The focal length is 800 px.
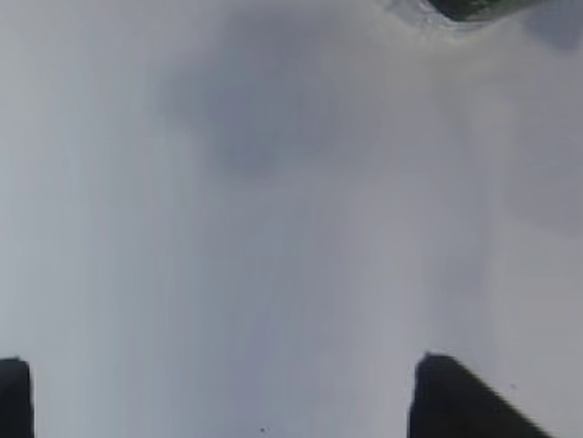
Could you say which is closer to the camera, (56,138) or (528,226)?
(56,138)

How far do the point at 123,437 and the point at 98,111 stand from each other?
11.5 centimetres

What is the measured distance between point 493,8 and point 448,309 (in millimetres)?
111

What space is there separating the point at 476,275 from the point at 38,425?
0.560ft

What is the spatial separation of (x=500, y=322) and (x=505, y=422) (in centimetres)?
22.7

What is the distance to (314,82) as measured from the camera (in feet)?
0.993

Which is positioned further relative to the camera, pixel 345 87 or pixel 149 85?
pixel 345 87

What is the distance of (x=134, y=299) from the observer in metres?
0.281

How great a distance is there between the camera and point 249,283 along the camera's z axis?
29.3 cm

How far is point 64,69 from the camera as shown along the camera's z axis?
27.7cm

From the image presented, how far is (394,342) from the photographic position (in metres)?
0.307

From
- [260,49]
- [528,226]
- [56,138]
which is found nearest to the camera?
[56,138]

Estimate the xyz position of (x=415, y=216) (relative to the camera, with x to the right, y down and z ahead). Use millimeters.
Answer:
(47, -1, 312)

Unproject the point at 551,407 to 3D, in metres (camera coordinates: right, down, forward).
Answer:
(0.099, 0.072, 0.324)

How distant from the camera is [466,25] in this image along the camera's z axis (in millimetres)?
297

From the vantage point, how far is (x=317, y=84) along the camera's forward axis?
0.993ft

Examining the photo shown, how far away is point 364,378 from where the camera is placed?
0.304 m

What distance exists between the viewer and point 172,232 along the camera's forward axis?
11.26 inches

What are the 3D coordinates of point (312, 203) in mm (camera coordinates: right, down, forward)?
(8, -6, 301)

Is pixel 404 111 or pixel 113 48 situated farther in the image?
pixel 404 111

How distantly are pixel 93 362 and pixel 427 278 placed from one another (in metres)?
0.128

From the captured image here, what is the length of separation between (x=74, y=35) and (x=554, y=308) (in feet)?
0.687

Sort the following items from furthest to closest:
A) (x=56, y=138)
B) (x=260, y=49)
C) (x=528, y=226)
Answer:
(x=528, y=226) → (x=260, y=49) → (x=56, y=138)
